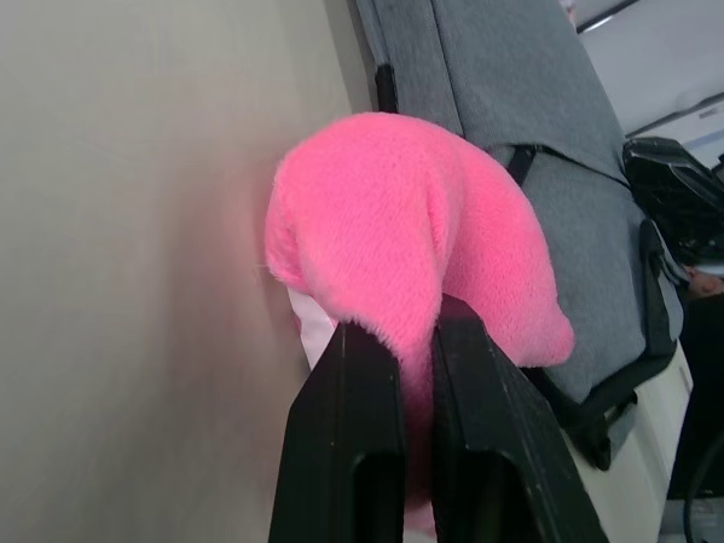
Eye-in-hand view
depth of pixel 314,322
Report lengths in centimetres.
11.6 cm
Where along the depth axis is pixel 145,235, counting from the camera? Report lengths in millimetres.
99 mm
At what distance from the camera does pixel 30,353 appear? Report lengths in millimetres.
79 mm
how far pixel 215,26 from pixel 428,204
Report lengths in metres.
0.087 m
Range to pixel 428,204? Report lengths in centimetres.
8.2 cm
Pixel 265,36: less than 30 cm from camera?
yes
